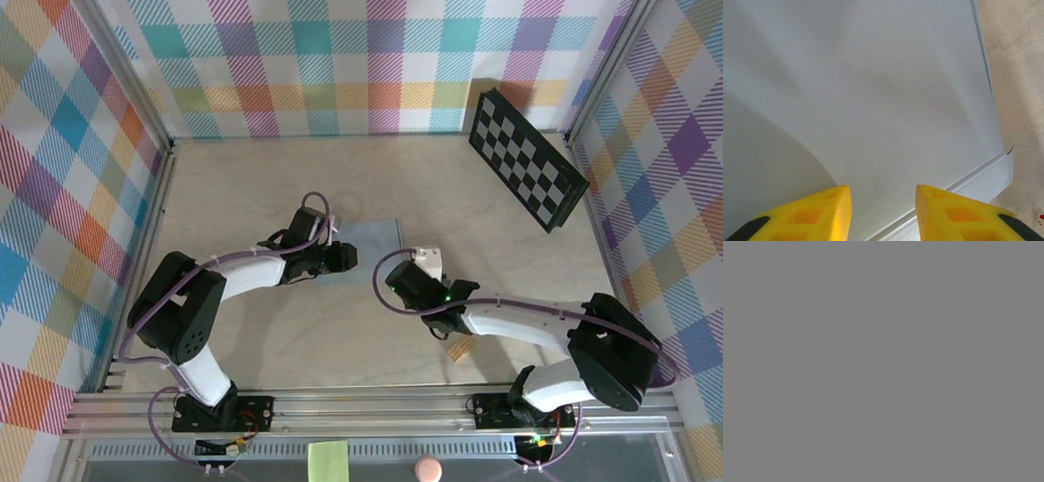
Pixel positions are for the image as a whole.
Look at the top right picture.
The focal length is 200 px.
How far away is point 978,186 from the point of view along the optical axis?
0.194 m

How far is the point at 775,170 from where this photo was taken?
102mm

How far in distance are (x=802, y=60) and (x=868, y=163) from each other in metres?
0.074

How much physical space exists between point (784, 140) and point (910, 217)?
102 mm

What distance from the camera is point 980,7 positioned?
0.703ft

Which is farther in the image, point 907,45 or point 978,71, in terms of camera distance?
point 978,71

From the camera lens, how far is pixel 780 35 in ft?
0.352

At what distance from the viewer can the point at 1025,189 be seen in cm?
24.8

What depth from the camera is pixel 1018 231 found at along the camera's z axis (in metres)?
0.054

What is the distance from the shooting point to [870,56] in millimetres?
135

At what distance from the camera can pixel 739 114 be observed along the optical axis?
0.097 m

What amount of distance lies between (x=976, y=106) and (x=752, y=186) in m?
0.197

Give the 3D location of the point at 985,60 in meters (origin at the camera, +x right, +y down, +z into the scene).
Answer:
(0.114, -0.066, 0.214)

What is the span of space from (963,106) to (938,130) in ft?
0.143

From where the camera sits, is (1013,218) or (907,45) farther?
(907,45)

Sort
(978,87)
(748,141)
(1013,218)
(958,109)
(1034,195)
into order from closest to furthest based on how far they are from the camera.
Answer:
(1013,218)
(748,141)
(958,109)
(978,87)
(1034,195)

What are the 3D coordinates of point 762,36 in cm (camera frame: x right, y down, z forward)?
(-6.2, -4.5, 10.3)
